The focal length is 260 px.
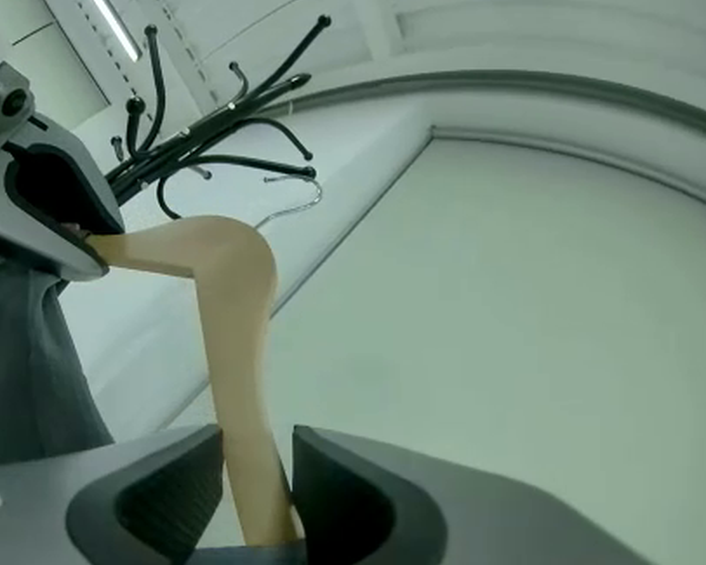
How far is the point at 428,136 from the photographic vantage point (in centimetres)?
118.7

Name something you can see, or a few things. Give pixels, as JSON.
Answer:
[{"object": "long strip light", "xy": [105, 9]}]

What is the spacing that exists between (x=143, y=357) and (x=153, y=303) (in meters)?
0.12

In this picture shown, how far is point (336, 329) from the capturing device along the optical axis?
58.9 centimetres

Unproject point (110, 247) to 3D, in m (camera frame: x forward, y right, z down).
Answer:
(0.122, -0.154, -0.026)

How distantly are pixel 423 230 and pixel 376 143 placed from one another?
342 millimetres

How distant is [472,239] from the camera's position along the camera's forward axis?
70.8 centimetres

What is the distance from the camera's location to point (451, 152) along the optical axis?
1.08m

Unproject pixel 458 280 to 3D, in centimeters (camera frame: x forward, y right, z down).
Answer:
(62.4, 24.4, -0.5)

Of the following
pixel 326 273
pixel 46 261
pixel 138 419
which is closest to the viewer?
pixel 46 261

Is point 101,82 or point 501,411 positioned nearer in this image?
point 501,411

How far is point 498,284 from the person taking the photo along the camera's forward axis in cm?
59.5

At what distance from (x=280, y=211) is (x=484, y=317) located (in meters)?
0.51

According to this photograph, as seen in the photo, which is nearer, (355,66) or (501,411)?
(501,411)

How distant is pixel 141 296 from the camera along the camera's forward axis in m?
0.46

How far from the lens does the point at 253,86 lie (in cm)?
181.6

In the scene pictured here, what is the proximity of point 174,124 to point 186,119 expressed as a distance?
0.40m

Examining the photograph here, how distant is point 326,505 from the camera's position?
0.251ft
